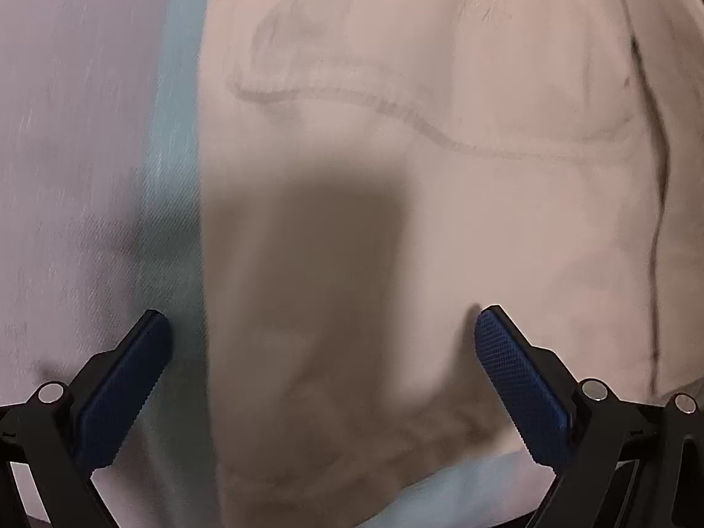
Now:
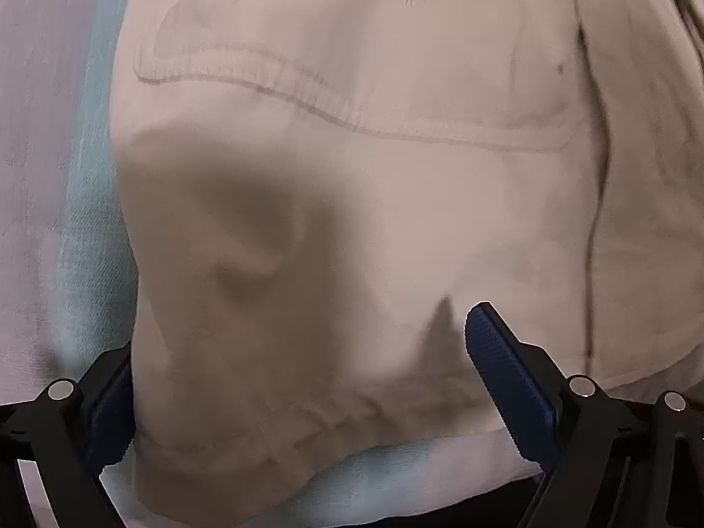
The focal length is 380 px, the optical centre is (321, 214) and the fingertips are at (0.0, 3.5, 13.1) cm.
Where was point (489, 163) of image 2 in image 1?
[569, 176]
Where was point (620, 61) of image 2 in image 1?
[668, 69]
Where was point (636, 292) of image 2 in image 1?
[691, 295]
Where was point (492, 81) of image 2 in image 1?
[571, 97]
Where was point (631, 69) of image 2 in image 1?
[677, 77]
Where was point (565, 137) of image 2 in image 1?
[630, 148]
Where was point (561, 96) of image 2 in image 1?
[627, 108]
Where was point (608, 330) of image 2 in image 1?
[670, 334]
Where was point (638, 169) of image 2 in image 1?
[690, 174]
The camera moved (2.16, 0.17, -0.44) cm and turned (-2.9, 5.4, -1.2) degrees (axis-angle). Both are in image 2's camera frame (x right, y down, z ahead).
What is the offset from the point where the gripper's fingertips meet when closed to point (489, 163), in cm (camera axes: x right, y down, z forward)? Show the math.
Match in image 1: (569, 176)
Lens distortion: too large to triangulate
Estimated depth ≈ 13.8 cm
Right of the camera ≈ 6.6 cm
Down from the camera ≈ -2.0 cm
Offset = (right, down, depth) − fingertips = (6.6, -2.0, 13.8) − (0.0, 3.5, 13.1) = (6.6, -5.5, 0.7) cm
Would the fingertips close on that exact spot? no
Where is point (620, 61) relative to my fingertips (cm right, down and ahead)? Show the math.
Match in image 1: (668, 69)
Lens distortion: too large to triangulate
Estimated depth ≈ 16.2 cm
Right of the camera ≈ 18.1 cm
Down from the camera ≈ -9.3 cm
Offset = (right, down, depth) − fingertips = (18.1, -9.3, 16.2) − (0.0, 3.5, 13.1) = (18.1, -12.8, 3.1) cm
Would the fingertips close on that exact spot? no
